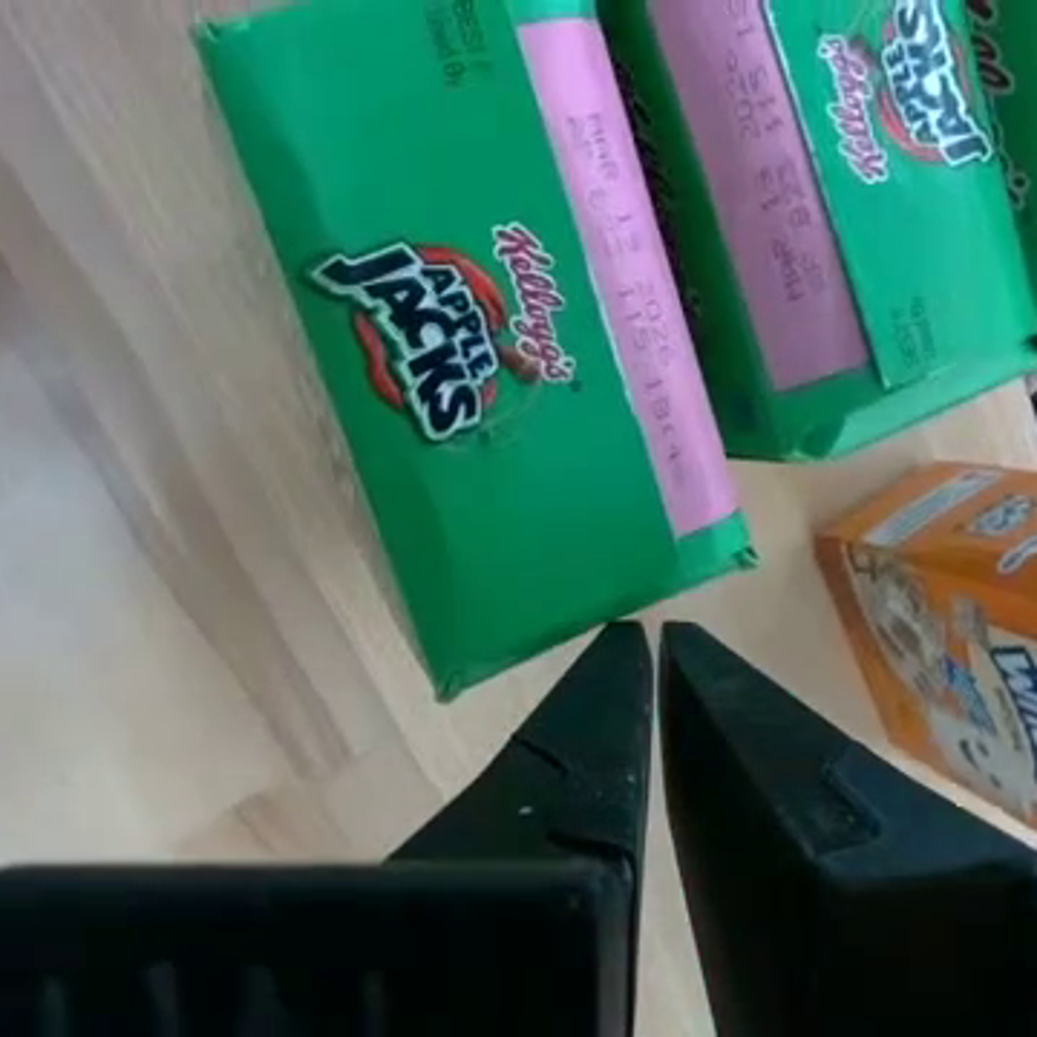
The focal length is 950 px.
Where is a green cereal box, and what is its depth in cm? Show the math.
Pixel: (424, 113)
Edge pixels: (318, 364), (661, 237)
Span in the image = sqrt((661 - 318)**2 + (364 - 237)**2) = 366 px
Real span ~ 3.8 cm
Distance = focal length * real span / span in the image = 950 * 3.8 / 366 = 9.9 cm
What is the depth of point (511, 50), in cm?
9.3
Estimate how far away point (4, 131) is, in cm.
22.5
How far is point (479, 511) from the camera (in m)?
0.099
